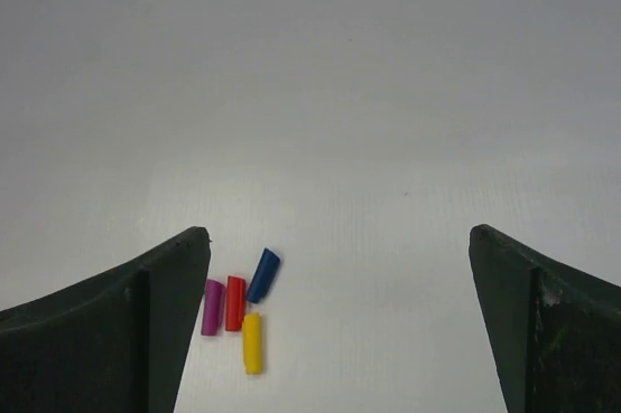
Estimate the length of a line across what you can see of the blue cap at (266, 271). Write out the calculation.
Physical size: about 3.9 cm
Edges: (253, 303), (274, 253)
Size in pixels = sqrt((274 - 253)^2 + (303 - 253)^2) = 54 px
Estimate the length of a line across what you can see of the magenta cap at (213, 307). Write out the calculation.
Physical size: about 3.9 cm
Edges: (211, 335), (216, 281)
Size in pixels = sqrt((216 - 211)^2 + (335 - 281)^2) = 54 px
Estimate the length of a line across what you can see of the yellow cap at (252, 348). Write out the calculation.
Physical size: about 4.2 cm
Edges: (252, 312), (252, 374)
Size in pixels = 374 - 312 = 62 px
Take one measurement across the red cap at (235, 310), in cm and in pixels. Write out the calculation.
Physical size: about 4.0 cm
Edges: (235, 277), (235, 331)
Size in pixels = 331 - 277 = 54 px
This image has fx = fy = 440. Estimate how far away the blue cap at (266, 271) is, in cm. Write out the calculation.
Depth = focal length * physical size / size in pixels = 440 * 3.9 / 54 = 31.8 cm
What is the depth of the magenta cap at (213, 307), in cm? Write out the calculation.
Depth = focal length * physical size / size in pixels = 440 * 3.9 / 54 = 31.8 cm
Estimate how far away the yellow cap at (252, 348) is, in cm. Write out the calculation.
Depth = focal length * physical size / size in pixels = 440 * 4.2 / 62 = 29.8 cm
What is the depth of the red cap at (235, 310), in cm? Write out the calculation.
Depth = focal length * physical size / size in pixels = 440 * 4.0 / 54 = 32.6 cm
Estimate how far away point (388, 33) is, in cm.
40.3
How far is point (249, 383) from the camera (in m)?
0.31
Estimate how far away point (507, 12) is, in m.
0.39
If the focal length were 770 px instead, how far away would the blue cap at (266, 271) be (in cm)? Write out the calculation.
Depth = focal length * physical size / size in pixels = 770 * 3.9 / 54 = 55.6 cm
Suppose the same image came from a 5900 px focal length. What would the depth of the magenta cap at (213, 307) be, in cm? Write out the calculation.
Depth = focal length * physical size / size in pixels = 5900 * 3.9 / 54 = 426.1 cm
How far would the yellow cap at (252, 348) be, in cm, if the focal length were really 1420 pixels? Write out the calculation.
Depth = focal length * physical size / size in pixels = 1420 * 4.2 / 62 = 96.2 cm
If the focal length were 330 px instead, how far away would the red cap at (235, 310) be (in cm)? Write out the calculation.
Depth = focal length * physical size / size in pixels = 330 * 4.0 / 54 = 24.4 cm
